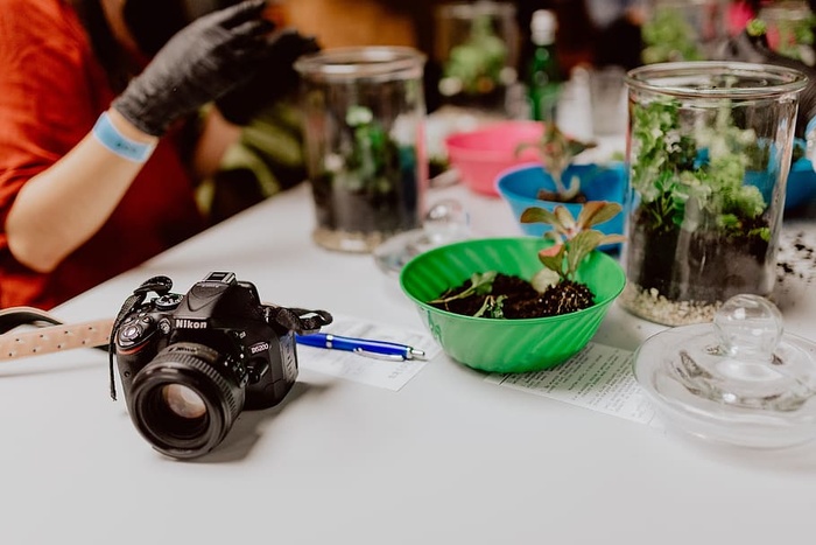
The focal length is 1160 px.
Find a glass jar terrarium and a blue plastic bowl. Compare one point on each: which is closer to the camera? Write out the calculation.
Glass jar terrarium: pixel (704, 183), depth ≈ 88.5 cm
Blue plastic bowl: pixel (537, 180), depth ≈ 116.1 cm
Compare the depths: 88.5 < 116.1
Closer to the camera: glass jar terrarium
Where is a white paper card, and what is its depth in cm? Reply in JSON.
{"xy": [588, 383], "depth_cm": 86.2}
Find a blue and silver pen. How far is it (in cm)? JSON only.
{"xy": [361, 346], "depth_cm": 91.4}
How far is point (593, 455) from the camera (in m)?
0.783
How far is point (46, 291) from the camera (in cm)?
106.3
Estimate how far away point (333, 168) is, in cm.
115.5
